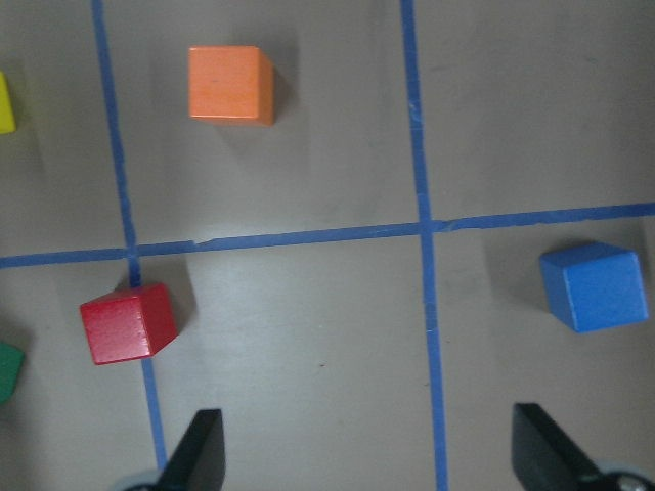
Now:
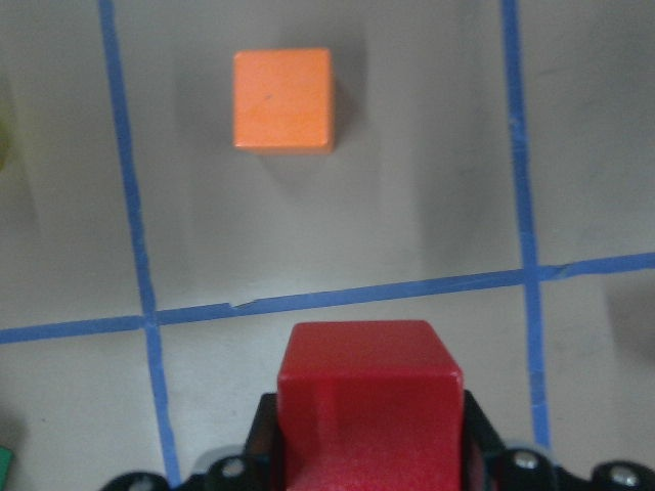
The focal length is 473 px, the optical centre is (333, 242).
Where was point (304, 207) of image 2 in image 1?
[250, 167]
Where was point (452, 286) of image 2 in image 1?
[364, 234]
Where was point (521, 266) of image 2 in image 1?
[418, 220]
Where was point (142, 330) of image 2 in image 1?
[126, 260]
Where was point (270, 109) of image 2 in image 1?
[216, 90]
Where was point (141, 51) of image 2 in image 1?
[126, 39]
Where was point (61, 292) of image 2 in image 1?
[63, 228]
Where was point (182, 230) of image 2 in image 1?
[156, 182]
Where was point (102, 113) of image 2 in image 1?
[95, 87]
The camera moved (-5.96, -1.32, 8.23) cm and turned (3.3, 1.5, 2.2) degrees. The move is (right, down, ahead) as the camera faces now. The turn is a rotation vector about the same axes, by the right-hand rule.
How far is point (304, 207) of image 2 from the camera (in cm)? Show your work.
Match in image 1: (250, 167)
Lens distortion: small
With the camera's turn undone = (250, 167) rotated by (-3.3, -1.5, -2.2) degrees = (236, 198)
Parallax in x = 236 − 304 = -68 px
Pixels from centre = 236 − 333 = -97 px
Depth = (focal length × move right − pixels from centre × move ahead) ÷ parallax = (473 × (-5.96) − (-97) × 8.23) ÷ (-68) = (-2819.08 − (-798.31)) ÷ (-68) = -2020.77 ÷ (-68) = 29.7 cm
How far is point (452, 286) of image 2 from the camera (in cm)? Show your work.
Match in image 1: (364, 234)
Lens distortion: small
With the camera's turn undone = (364, 234) rotated by (-3.3, -1.5, -2.2) degrees = (352, 260)
Parallax in x = 352 − 452 = -100 px
Pixels from centre = 352 − 333 = 19 px
Depth = (focal length × move right − pixels from centre × move ahead) ÷ parallax = (473 × (-5.96) − 19 × 8.23) ÷ (-100) = (-2819.08 − 156.37) ÷ (-100) = -2975.45 ÷ (-100) = 29.8 cm
